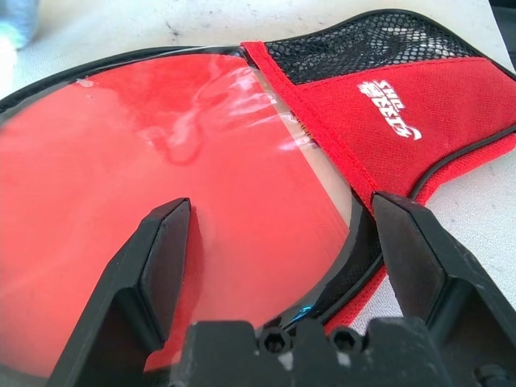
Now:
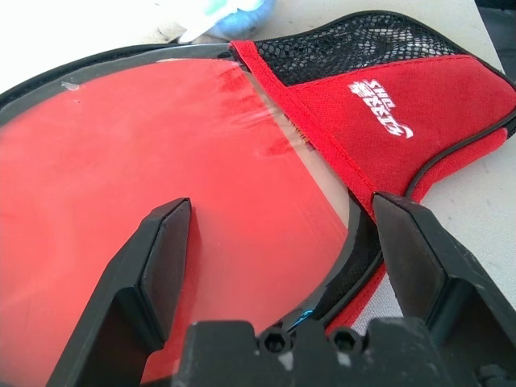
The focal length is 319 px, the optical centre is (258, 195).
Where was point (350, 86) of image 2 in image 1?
[359, 86]
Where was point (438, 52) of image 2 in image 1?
[451, 54]
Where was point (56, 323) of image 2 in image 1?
[57, 309]
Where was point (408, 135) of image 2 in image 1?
[416, 137]
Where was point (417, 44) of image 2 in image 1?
[430, 45]
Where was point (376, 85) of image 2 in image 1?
[385, 85]
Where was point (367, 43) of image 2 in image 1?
[379, 43]
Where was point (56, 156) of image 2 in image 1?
[63, 144]
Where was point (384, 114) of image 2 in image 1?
[393, 115]
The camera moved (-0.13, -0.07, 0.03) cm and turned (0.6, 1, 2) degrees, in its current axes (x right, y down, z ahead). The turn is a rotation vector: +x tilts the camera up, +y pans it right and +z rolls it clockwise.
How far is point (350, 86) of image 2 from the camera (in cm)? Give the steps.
In image 1: (359, 86)
Lens distortion: small
Without the rotation = (359, 86) rotated by (-0.6, -1, -2) degrees = (349, 87)
Shift in x = 349 - 350 = -1 px, too small to triangulate
Depth by eye: about 15.8 cm
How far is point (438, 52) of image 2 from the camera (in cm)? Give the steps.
In image 1: (451, 54)
Lens distortion: small
Without the rotation = (451, 54) rotated by (-0.6, -1, -2) degrees = (438, 53)
Shift in y = 53 - 52 = 1 px, too small to triangulate
Depth by eye: about 18.0 cm
